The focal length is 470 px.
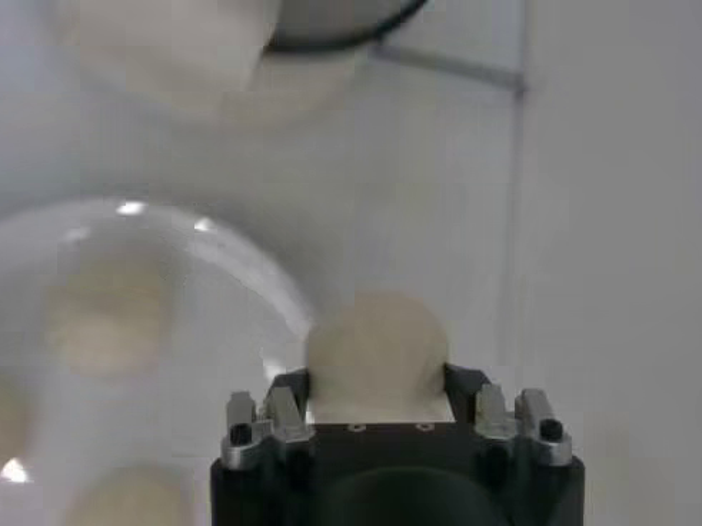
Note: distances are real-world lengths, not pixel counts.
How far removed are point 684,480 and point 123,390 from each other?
65.4cm

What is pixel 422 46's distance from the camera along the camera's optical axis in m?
0.49

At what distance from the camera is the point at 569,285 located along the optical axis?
1.751 ft

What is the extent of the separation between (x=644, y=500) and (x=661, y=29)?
61.4 cm

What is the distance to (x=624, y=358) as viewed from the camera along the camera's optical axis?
21.93 inches

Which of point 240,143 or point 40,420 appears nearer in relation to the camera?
point 40,420

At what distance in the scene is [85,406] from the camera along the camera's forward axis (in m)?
0.34

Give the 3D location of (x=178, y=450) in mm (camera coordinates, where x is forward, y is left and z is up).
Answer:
(360, 133, -144)

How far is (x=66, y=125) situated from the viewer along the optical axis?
1.164 ft

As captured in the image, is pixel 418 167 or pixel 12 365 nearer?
pixel 12 365

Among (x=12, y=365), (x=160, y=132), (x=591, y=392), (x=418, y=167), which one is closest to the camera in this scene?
(x=12, y=365)

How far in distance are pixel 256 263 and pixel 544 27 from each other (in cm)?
44.5

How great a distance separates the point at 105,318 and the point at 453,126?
0.37m

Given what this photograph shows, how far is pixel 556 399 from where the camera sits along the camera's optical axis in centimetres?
51.3

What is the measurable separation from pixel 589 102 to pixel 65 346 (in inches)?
23.88

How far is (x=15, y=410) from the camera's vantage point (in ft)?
1.05

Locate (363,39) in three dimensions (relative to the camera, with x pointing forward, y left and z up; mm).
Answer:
(278, -8, 131)

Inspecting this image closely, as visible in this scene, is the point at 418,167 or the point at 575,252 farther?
the point at 575,252

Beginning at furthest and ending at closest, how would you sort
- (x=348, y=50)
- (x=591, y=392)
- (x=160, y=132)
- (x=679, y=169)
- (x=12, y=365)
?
(x=679, y=169), (x=591, y=392), (x=160, y=132), (x=12, y=365), (x=348, y=50)

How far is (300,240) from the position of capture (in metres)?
0.42

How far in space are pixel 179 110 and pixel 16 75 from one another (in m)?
0.11

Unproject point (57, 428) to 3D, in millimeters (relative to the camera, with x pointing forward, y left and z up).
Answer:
(331, 207, -117)

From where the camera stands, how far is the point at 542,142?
537 millimetres
